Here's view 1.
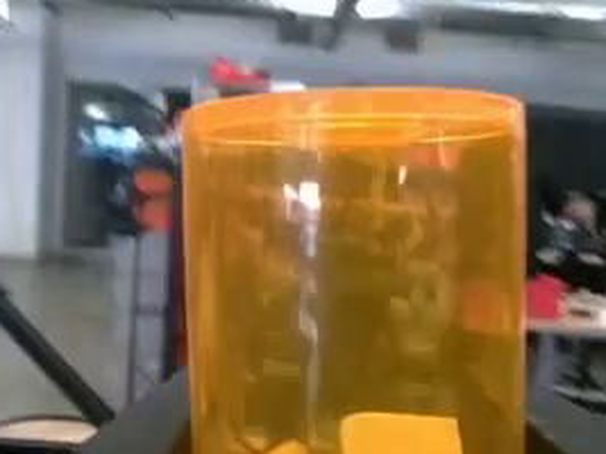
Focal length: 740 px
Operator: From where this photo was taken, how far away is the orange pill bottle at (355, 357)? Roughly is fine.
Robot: 8 centimetres
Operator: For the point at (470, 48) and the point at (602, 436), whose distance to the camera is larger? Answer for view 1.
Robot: The point at (470, 48)
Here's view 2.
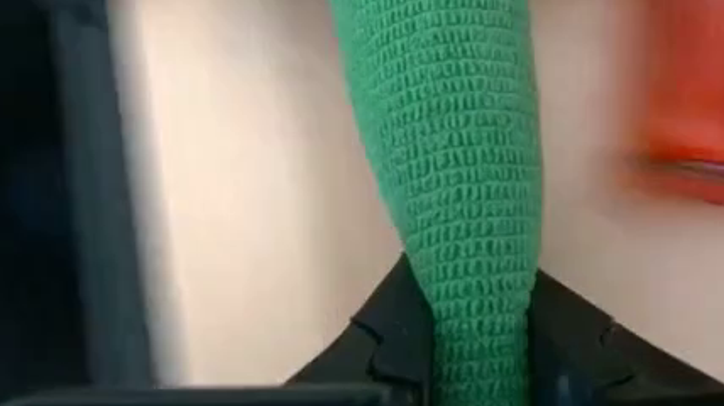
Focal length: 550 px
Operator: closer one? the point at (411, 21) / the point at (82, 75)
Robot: The point at (411, 21)
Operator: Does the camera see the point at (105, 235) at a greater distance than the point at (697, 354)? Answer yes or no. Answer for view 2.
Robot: Yes
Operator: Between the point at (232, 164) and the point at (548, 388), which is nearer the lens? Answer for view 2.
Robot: The point at (548, 388)
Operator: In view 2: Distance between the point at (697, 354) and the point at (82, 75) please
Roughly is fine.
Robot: 19 centimetres
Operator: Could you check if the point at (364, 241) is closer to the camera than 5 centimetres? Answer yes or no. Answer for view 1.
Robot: No
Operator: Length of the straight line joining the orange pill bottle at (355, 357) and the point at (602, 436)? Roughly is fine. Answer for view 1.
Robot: 3 centimetres
